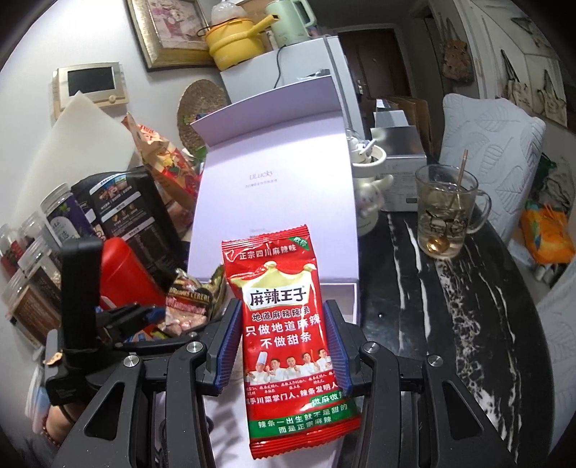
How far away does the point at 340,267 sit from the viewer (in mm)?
208

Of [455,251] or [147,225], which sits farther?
[147,225]

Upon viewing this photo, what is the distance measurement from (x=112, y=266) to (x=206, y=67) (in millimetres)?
981

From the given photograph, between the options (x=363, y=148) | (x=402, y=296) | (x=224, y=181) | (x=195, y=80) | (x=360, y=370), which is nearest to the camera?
(x=360, y=370)

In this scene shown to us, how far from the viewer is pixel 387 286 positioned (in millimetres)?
252

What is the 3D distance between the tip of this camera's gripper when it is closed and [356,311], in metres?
0.087

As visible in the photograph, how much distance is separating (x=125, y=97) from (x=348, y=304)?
70.5cm

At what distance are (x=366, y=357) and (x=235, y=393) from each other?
0.612 ft

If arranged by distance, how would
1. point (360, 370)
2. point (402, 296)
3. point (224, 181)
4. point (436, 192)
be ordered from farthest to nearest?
1. point (224, 181)
2. point (402, 296)
3. point (436, 192)
4. point (360, 370)

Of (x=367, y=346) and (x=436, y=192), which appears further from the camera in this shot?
(x=436, y=192)

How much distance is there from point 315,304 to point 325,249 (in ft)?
0.359

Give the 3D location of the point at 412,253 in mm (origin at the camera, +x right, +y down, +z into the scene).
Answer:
(182, 11, 277)

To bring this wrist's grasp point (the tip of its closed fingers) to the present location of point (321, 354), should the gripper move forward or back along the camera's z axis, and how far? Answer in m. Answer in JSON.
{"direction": "back", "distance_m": 0.032}

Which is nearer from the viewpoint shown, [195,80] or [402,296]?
[402,296]

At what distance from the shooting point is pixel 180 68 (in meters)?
0.585

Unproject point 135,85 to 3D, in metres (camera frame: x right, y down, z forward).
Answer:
(-0.449, -0.484, 0.424)

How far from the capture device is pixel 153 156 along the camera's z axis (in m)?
0.265

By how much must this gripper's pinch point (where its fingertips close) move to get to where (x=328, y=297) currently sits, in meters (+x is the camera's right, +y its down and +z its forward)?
(0.045, 0.017, 0.094)

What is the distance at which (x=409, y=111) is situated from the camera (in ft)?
2.194

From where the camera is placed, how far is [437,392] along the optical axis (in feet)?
0.157

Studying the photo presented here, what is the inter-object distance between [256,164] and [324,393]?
26.7 centimetres

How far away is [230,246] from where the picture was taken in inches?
5.46

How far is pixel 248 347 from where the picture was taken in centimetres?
10.1

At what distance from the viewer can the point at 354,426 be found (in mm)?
74

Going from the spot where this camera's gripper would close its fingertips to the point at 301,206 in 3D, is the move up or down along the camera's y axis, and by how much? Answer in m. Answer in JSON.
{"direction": "up", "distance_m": 0.079}

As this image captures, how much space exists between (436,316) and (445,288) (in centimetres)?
4.4

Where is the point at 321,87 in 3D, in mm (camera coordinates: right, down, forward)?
(47, -198, 223)
